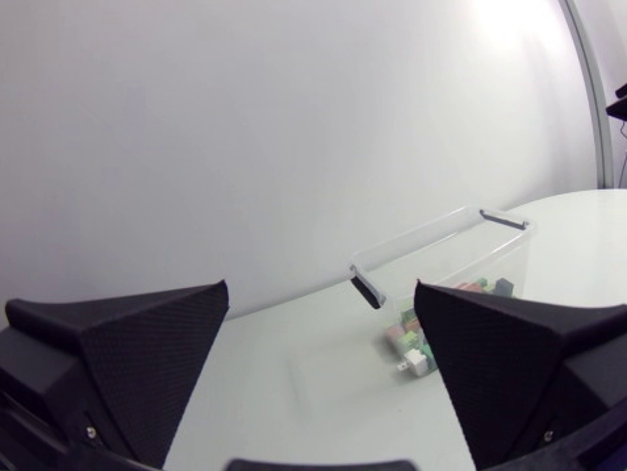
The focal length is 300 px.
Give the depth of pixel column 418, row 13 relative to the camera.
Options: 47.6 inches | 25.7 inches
25.7 inches
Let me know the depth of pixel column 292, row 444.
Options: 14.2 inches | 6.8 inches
14.2 inches
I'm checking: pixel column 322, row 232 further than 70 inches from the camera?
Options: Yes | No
No
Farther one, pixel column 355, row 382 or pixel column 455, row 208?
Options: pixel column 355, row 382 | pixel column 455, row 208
pixel column 455, row 208
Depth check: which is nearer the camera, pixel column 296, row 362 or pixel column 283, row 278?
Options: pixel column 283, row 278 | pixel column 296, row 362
pixel column 296, row 362
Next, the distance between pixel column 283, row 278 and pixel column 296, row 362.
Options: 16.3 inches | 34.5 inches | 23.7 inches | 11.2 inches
11.2 inches
